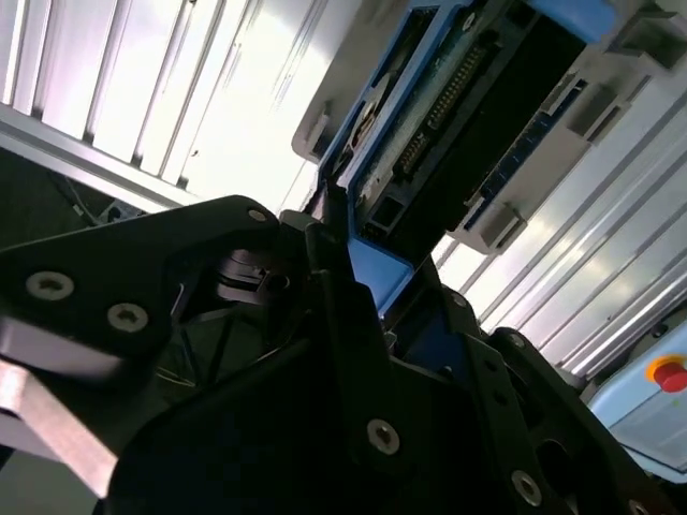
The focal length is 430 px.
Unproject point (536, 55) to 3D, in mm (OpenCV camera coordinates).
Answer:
(46, -47, 99)

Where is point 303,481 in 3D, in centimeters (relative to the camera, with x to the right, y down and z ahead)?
(-0.5, 3.2, 6.0)

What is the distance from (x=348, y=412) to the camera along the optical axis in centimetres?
6.4

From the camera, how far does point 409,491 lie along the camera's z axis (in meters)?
0.06

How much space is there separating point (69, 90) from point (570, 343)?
52.7cm

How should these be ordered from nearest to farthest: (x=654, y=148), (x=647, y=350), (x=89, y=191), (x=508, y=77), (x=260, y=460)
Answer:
(x=260, y=460) → (x=508, y=77) → (x=654, y=148) → (x=647, y=350) → (x=89, y=191)

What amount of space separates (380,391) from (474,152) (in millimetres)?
69

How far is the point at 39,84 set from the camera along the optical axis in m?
0.32

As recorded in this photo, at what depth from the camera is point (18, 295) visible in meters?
0.06

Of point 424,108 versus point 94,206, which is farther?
point 94,206

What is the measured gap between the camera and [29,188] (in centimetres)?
122.3

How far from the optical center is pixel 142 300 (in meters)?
0.07

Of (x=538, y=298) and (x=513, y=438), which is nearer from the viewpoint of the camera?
(x=513, y=438)

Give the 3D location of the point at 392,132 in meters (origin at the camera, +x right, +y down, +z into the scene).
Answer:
(0.016, -0.039, 0.136)

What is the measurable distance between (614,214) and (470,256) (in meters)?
0.13

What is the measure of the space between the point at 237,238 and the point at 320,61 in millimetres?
259

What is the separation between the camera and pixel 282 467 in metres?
0.06

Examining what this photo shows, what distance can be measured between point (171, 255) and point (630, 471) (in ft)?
0.34

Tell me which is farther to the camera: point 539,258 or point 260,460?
point 539,258

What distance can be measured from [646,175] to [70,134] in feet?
1.59

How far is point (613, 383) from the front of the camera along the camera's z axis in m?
0.44

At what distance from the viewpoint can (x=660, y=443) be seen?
19.43 inches

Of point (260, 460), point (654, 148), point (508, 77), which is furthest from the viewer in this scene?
point (654, 148)
